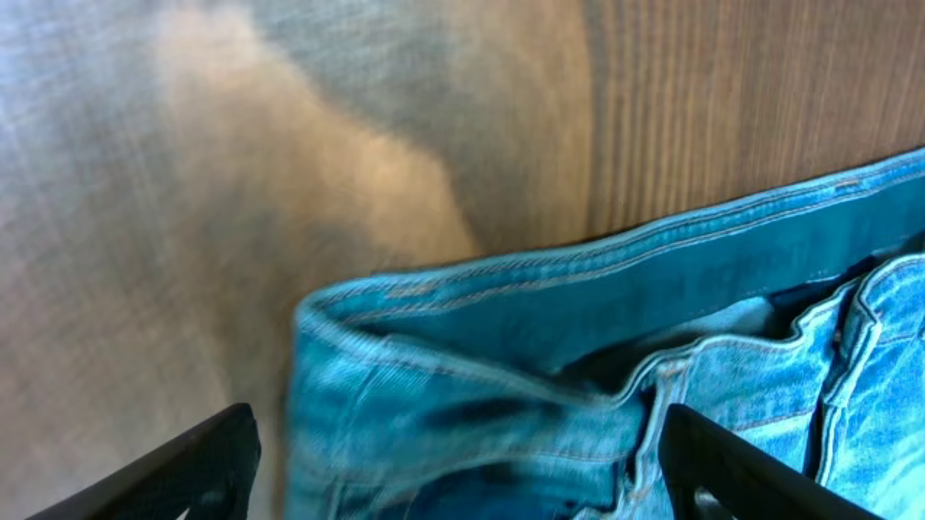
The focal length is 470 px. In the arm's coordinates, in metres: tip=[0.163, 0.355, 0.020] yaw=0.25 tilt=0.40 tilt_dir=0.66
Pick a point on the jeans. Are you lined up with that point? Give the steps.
Jeans: pixel (493, 370)
Spot straight below the gripper: (422, 365)
Offset right in the picture ~ 0.020 m
Offset up in the picture ~ -0.006 m
Picture right, in the arm's axes = (cos(yaw), sin(yaw)) = (cos(0.25), sin(0.25)) = (0.969, 0.247)
Picture up, in the arm's axes = (-sin(yaw), cos(yaw)) = (-0.247, 0.969)
Move = offset right * picture right + offset up * picture up = 0.020 * (0.969, 0.247) + (-0.006) * (-0.247, 0.969) = (0.021, -0.001) m
Goal = tip + move = (0.163, 0.355) + (0.021, -0.001) = (0.184, 0.354) m
Length of the move = sqrt(0.021**2 + (-0.001)**2) = 0.021 m
Lined up (within 0.02 m)? 0.021 >= 0.02, so no
